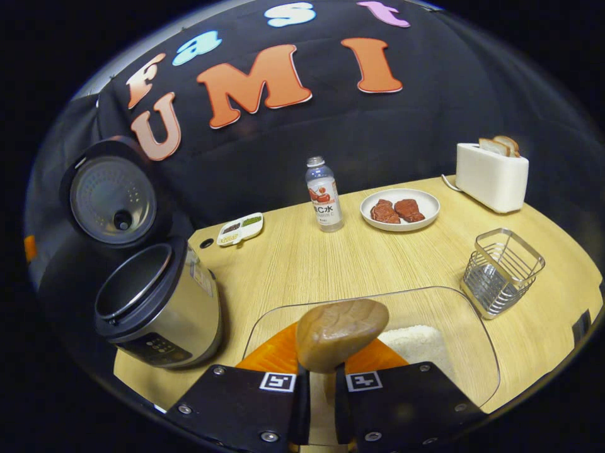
Looking at this photo, is point (x=338, y=262) or point (x=222, y=107) farther from where the picture was taken?
Answer:
Point (x=222, y=107)
Next: point (x=256, y=370) or point (x=345, y=102), which is closer to the camera?
Answer:
Point (x=256, y=370)
Point (x=221, y=307) and point (x=447, y=189): which of them is farther from the lens?
Answer:
Point (x=447, y=189)
Depth estimate for point (x=452, y=238), please. Report lengths in cm.
Answer:
32.6 centimeters
How distant is point (x=447, y=189) from point (x=338, y=262)? Report lengths in cm.
Answer:
46.0 centimeters
